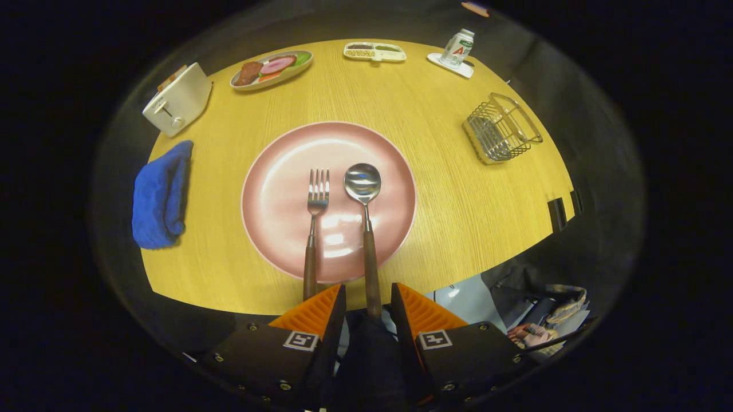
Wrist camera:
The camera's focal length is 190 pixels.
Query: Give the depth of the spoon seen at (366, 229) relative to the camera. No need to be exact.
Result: Approximately 20 centimeters
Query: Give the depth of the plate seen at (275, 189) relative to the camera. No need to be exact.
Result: Approximately 21 centimeters
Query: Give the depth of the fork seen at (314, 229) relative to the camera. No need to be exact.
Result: Approximately 20 centimeters
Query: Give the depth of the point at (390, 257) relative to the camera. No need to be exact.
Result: Approximately 19 centimeters
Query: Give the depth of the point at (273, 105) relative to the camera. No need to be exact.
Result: Approximately 24 centimeters
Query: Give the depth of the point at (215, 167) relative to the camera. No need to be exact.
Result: Approximately 21 centimeters
